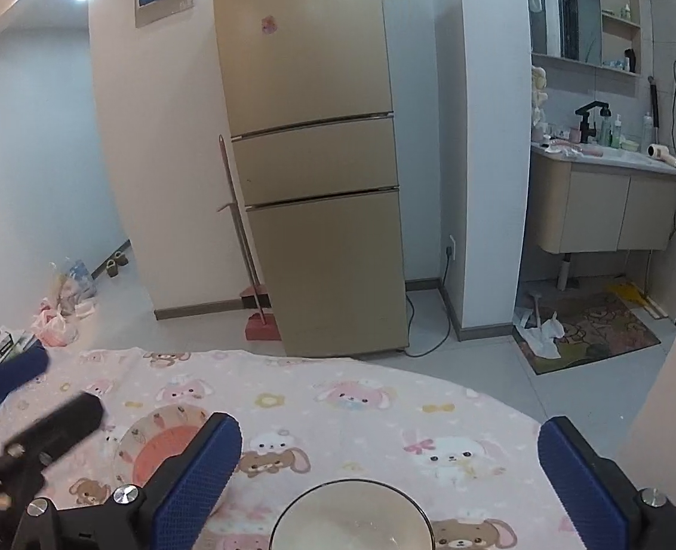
est. distance the cartoon-print tablecloth at (365, 409) to the spot at pixel (206, 309):
5.9 ft.
estimated depth of the cartoon-print tablecloth at (365, 409):
1.3 ft.
more distant: the spot at pixel (159, 144) or the spot at pixel (499, 433):
The spot at pixel (159, 144).
deeper object, the spot at pixel (612, 42) vs the spot at pixel (206, 309):
The spot at pixel (206, 309).
distance camera to the spot at pixel (533, 220):
4.4 ft.
